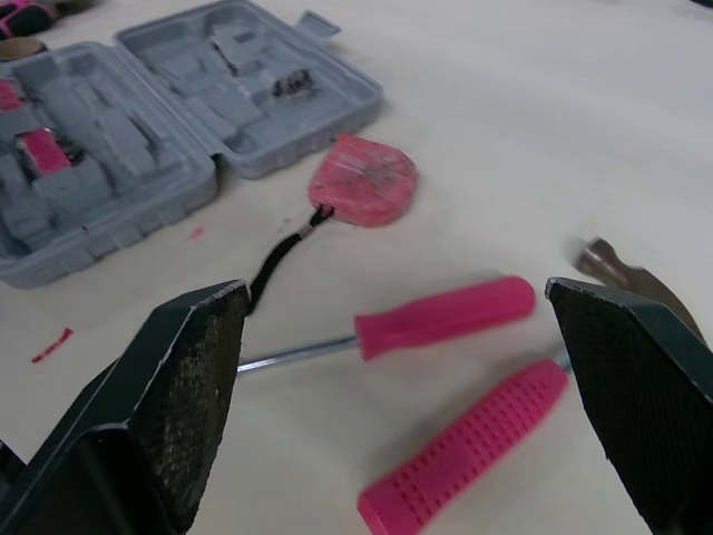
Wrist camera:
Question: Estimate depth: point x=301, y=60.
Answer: 35.0cm.

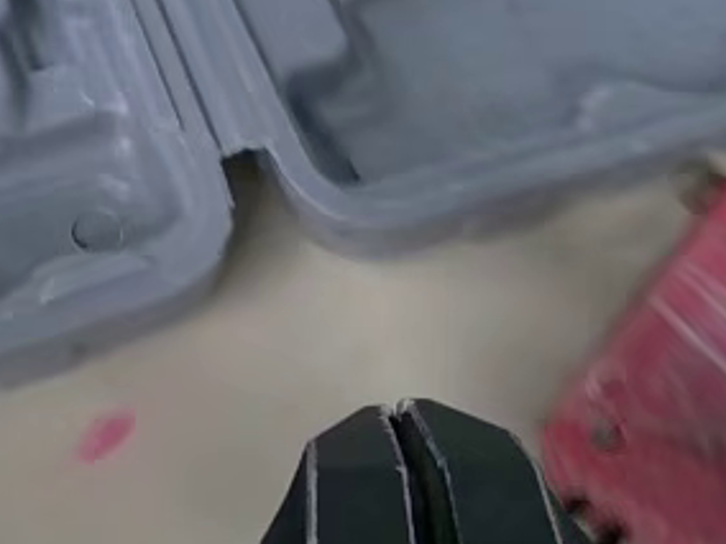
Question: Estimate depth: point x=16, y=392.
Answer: 15.4cm.

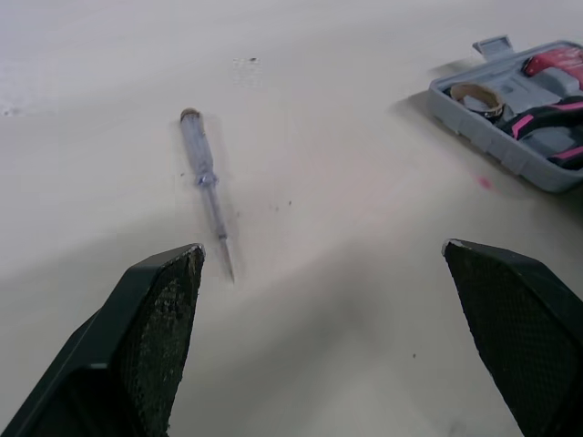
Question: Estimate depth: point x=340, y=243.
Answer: 18.0cm.

